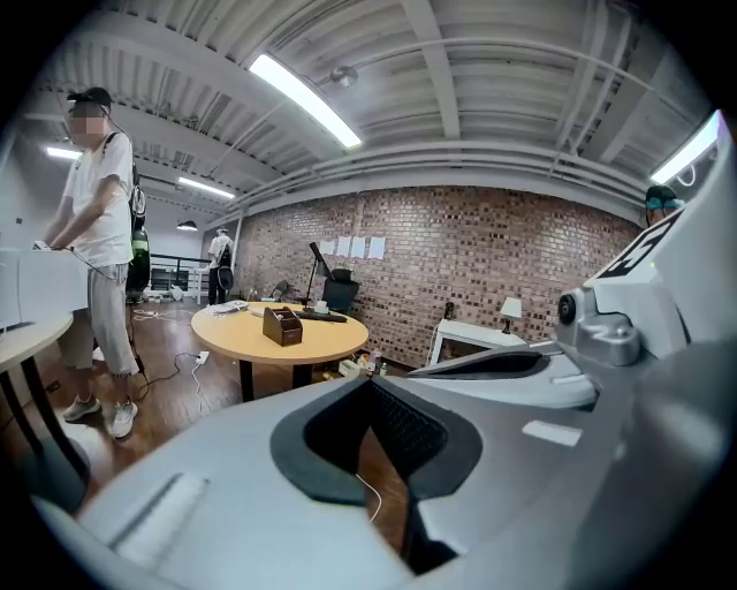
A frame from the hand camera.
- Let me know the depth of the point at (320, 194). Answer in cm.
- 289.1 cm
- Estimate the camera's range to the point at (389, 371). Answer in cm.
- 200.0 cm
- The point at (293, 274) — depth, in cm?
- 316.4 cm
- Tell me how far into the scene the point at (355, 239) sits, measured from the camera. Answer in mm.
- 2506 mm
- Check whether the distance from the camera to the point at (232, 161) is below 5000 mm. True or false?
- true
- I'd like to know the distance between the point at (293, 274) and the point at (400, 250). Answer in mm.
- 2098 mm
